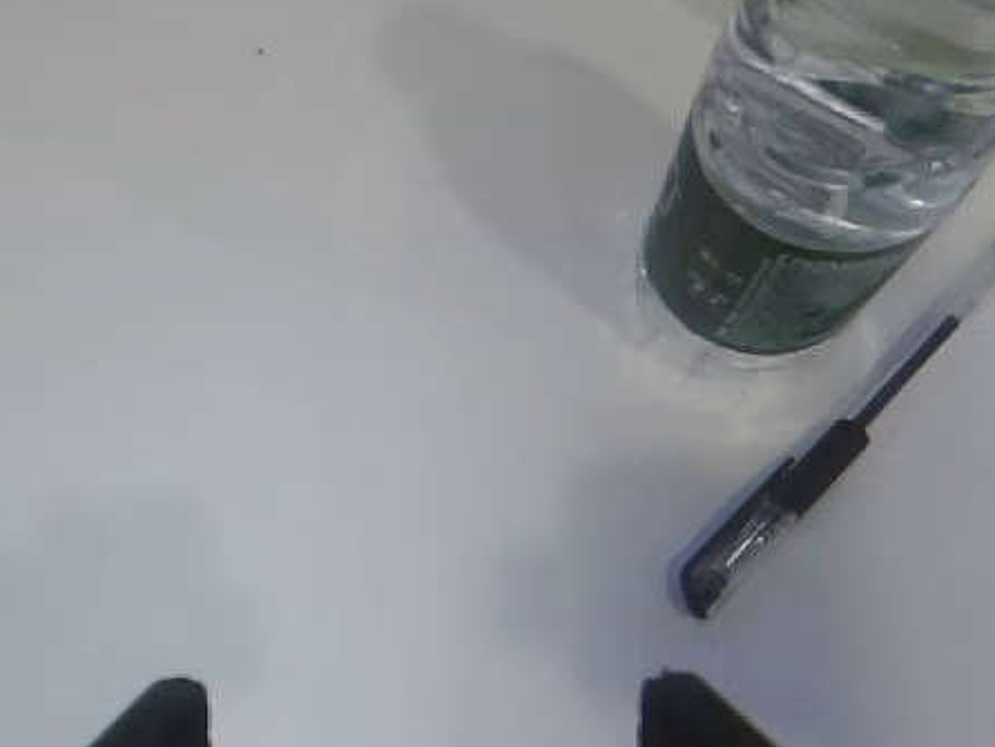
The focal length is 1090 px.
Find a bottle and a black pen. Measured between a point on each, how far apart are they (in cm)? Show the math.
Bottle: at (864, 90), depth ≈ 19.3 cm
Black pen: at (799, 480), depth ≈ 29.5 cm
Difference in the image plane ≈ 7.4 cm
Depth difference = 29.5 − 19.3 = 10.2 cm
Total distance = √(difference in the image plane² + depth difference²) = √(7.4² + 10.2²) = 12.6 cm
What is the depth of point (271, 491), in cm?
30.3
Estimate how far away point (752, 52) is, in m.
0.21
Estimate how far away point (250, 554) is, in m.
0.30
